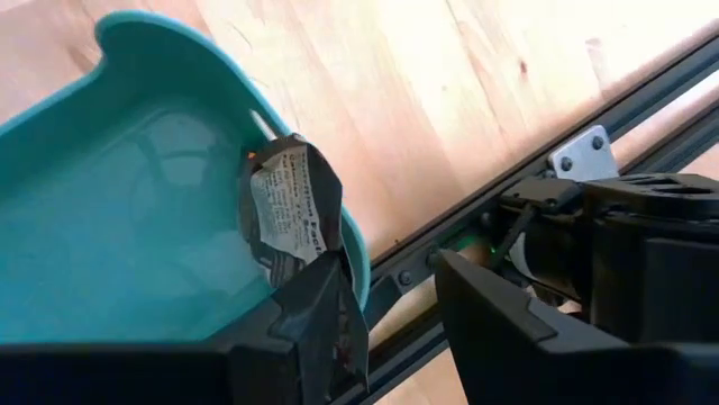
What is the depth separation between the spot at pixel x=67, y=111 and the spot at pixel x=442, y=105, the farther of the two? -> About 9.1 cm
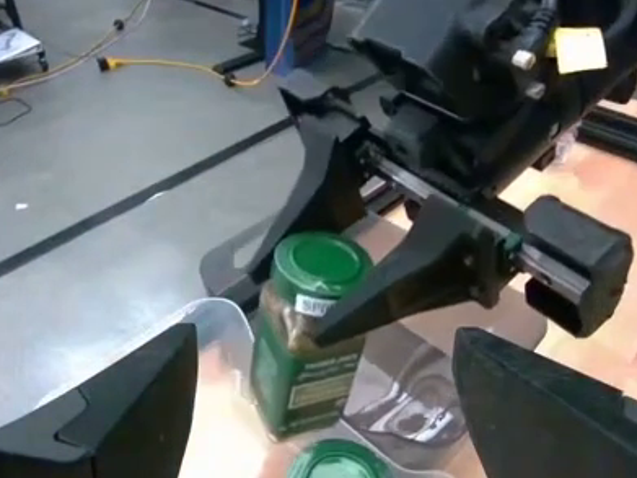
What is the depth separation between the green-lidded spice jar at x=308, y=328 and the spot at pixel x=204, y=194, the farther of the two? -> About 170.4 cm
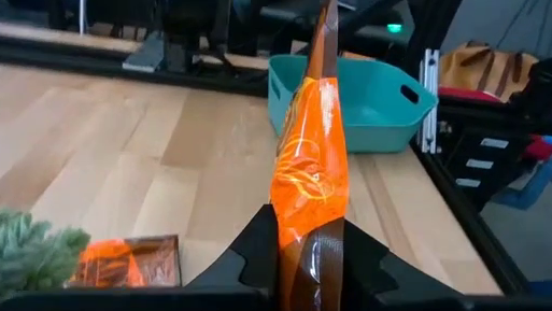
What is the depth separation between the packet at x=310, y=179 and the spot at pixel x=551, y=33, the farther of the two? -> About 269.6 cm
